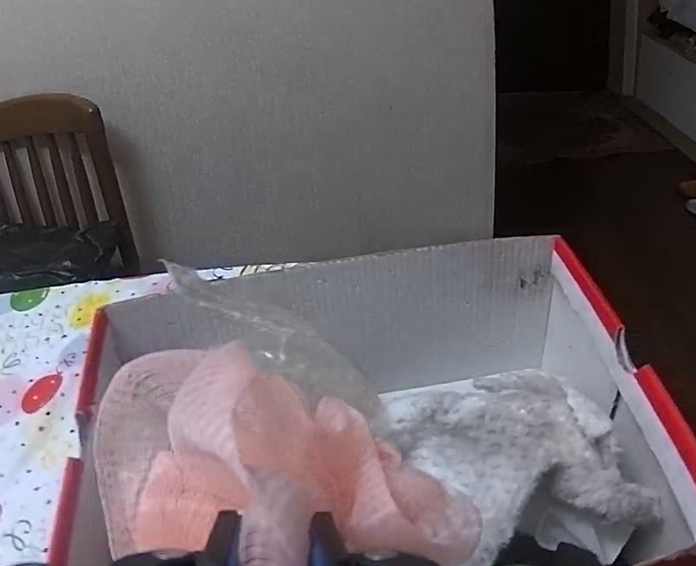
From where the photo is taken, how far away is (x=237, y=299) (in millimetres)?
364

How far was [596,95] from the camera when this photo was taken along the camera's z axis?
285.6 cm

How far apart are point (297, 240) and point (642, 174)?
5.176ft

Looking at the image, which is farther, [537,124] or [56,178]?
[537,124]

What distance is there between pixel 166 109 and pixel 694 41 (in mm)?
2209

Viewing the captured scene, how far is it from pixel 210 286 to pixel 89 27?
909 millimetres

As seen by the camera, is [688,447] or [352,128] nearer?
[688,447]

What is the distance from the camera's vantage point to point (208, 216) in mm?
1302

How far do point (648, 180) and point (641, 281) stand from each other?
2.250 feet

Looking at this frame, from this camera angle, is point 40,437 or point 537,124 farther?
point 537,124

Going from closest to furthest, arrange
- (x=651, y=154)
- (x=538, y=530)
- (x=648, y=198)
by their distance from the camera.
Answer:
(x=538, y=530) < (x=648, y=198) < (x=651, y=154)

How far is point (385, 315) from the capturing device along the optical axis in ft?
1.280

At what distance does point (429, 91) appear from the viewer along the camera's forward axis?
120.8cm

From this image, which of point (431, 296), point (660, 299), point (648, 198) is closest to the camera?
point (431, 296)

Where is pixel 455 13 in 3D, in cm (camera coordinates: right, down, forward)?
(20.9, -50.7, 111.9)

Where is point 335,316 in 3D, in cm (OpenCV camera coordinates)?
(-0.8, 2.0, 38.5)

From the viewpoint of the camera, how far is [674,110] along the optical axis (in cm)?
245.0

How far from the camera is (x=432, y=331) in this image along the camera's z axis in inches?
15.85

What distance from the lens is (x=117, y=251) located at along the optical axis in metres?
1.171

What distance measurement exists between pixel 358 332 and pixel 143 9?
910mm

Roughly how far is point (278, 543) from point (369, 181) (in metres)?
1.218

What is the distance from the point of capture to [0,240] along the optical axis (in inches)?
45.36

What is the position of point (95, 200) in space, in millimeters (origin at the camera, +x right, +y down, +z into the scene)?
(-483, -170, 1174)
